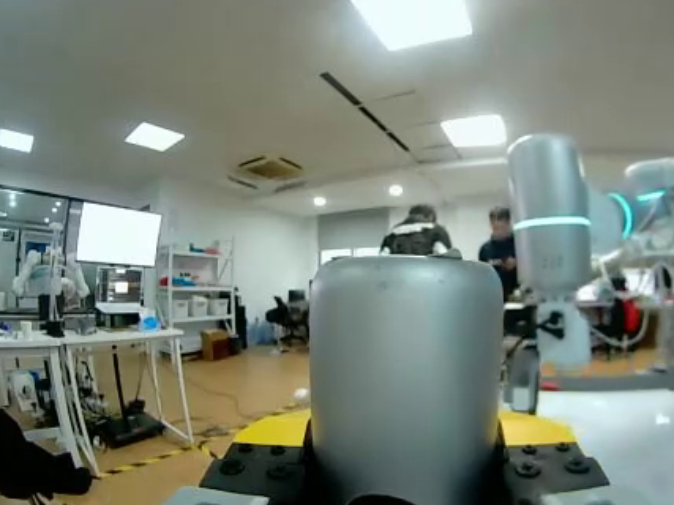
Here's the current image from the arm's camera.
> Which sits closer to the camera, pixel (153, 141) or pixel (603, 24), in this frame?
Pixel (603, 24).
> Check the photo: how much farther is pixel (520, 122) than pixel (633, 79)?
About 1.17 m.
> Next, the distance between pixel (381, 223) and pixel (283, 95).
About 3.26 m.
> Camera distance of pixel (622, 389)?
About 0.48 m.
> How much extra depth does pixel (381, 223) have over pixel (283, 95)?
About 2.88 m.
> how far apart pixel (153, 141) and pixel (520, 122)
About 3.95 m.
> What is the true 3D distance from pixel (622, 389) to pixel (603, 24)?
About 2.24 m.
